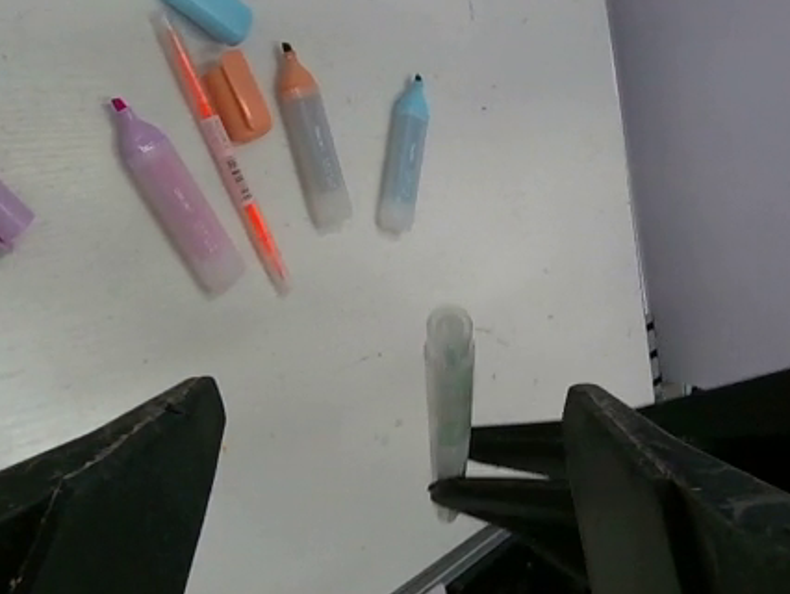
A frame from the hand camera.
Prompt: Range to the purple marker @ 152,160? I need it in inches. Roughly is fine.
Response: 14in

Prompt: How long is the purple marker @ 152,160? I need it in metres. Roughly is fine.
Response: 0.11m

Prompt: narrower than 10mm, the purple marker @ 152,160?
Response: no

